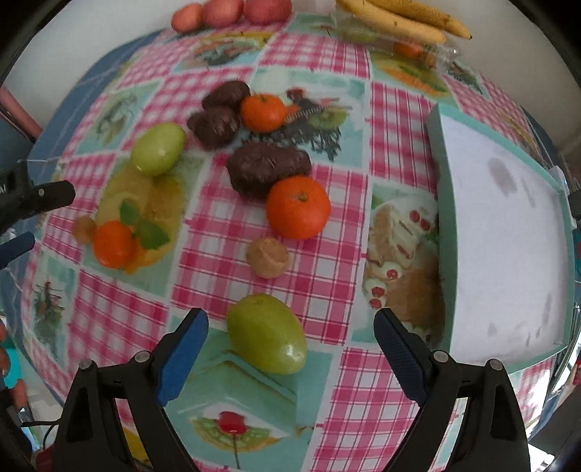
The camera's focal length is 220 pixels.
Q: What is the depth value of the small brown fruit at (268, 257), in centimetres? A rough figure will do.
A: Around 12 centimetres.
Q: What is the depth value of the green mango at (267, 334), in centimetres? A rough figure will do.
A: Around 11 centimetres.
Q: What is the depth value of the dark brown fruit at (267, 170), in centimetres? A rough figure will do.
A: Around 13 centimetres.
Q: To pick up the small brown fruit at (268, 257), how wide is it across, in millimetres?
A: Around 24 millimetres.
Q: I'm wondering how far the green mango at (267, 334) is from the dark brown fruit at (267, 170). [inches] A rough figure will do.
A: Around 4 inches.
